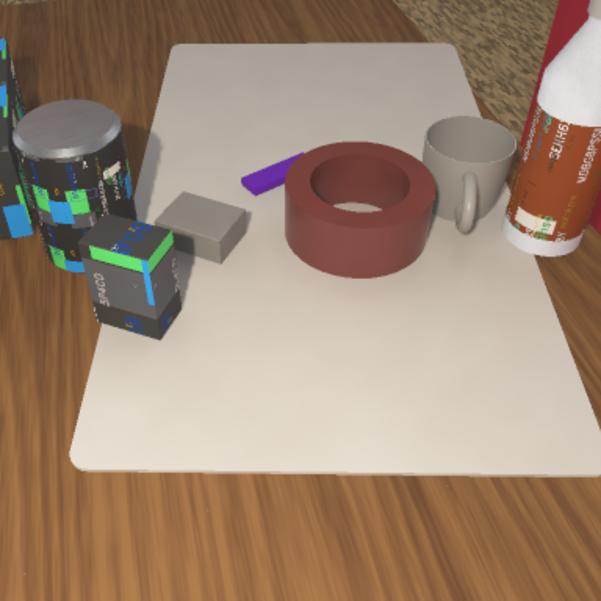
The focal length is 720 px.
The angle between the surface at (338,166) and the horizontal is 90 degrees.
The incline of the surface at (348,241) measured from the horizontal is 90 degrees.
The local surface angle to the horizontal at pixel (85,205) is 90 degrees.
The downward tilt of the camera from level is 44 degrees.
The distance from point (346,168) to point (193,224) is 13.5cm.
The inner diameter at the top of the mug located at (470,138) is 6.8cm.
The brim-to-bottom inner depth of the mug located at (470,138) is 5.8cm.
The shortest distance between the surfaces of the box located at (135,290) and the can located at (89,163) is 2.4cm.
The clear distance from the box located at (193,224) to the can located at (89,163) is 1.3cm.
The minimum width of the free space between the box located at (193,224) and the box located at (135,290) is 5.5cm.
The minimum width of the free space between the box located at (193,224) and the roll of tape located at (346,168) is 3.1cm.
